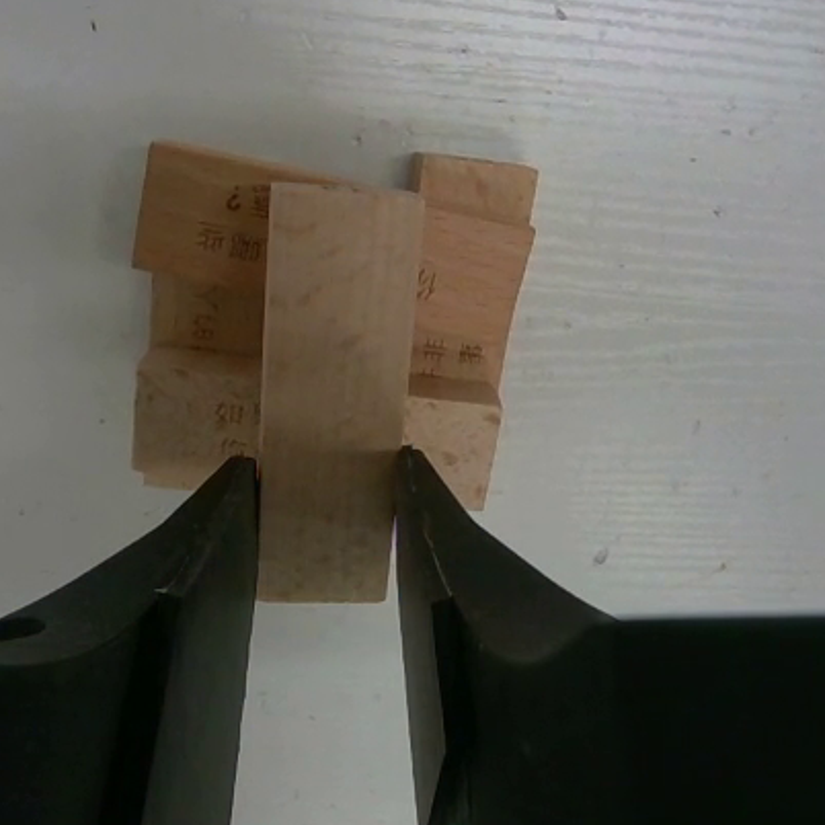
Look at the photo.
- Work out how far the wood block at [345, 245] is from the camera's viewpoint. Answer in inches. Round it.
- 5 in
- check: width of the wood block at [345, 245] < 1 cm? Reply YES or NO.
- NO
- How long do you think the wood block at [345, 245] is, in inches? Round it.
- 3 in
